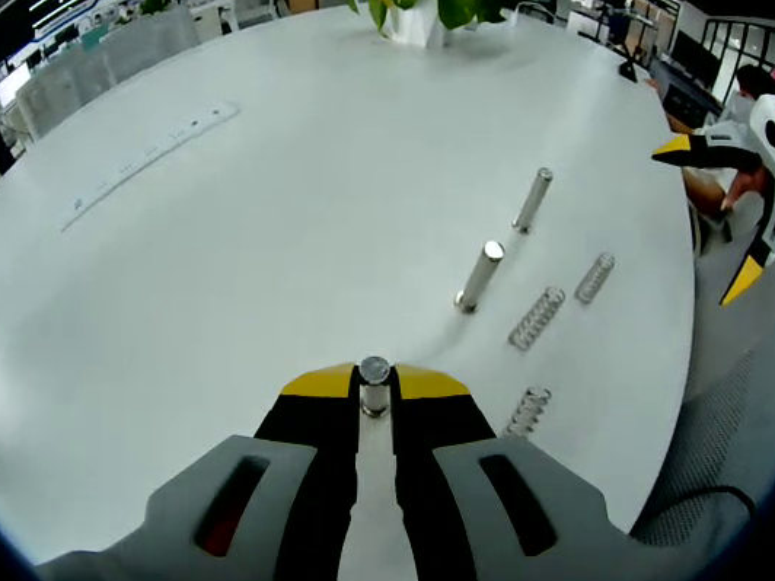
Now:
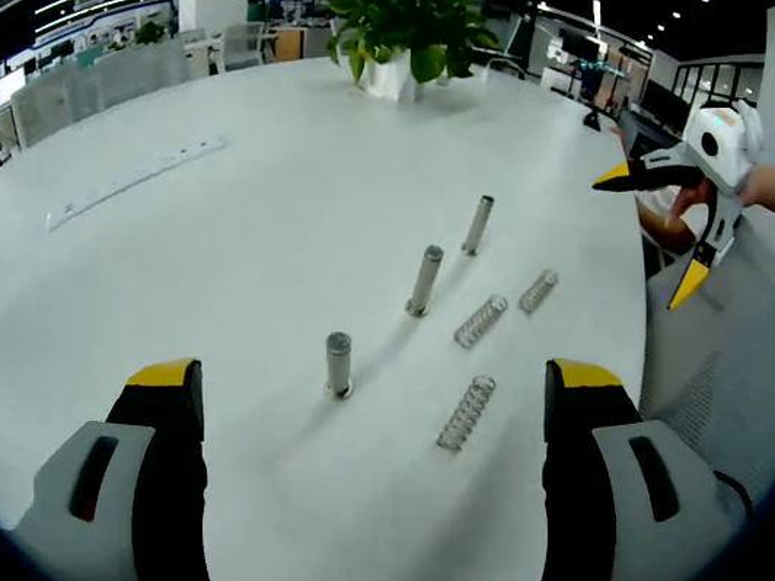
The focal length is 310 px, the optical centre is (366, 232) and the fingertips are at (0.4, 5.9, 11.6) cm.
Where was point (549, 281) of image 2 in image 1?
[606, 266]
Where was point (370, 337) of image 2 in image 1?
[418, 339]
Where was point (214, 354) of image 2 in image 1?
[261, 354]
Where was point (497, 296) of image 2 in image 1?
[554, 288]
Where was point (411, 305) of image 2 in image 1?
[462, 301]
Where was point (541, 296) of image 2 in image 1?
[598, 284]
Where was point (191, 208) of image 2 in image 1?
[208, 189]
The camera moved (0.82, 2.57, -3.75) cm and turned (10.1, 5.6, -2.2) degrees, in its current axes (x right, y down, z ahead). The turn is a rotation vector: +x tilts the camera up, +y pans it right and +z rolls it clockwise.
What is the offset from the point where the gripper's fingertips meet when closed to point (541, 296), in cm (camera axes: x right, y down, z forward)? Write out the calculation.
Same point in image 1: (598, 284)
Lens distortion: too large to triangulate
Estimated depth ≈ 22.8 cm
Right of the camera ≈ 14.8 cm
Down from the camera ≈ 5.4 cm
From the fingertips = (right, down, depth) − fingertips = (14.8, 5.4, 22.8) − (0.4, 5.9, 11.6) = (14.4, -0.5, 11.2) cm
Would closing now pinch that exact spot? no
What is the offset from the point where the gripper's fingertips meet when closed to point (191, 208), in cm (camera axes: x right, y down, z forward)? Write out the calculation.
Same point in image 1: (208, 189)
Lens distortion: noticeable, but triangulation still works here
Without the rotation = (208, 189) rotated by (-10.1, -5.6, 2.2) degrees = (171, 236)
Shift in y = 236 − 208 = 28 px
Pixels from centre = 236 − 232 = 4 px
Depth = (focal length × move down − pixels from centre × move ahead) / shift = (310 × 2.57 − 4 × (-3.75)) / 28 = (796.7 − (-15)) / 28 = 811.7 / 28 = 29.0 cm
Right of the camera ≈ -18.5 cm
Down from the camera ≈ -2.5 cm
From the fingertips = (right, down, depth) − fingertips = (-18.5, -2.5, 29.0) − (0.4, 5.9, 11.6) = (-18.9, -8.4, 17.4) cm
Would closing now pinch that exact spot? no
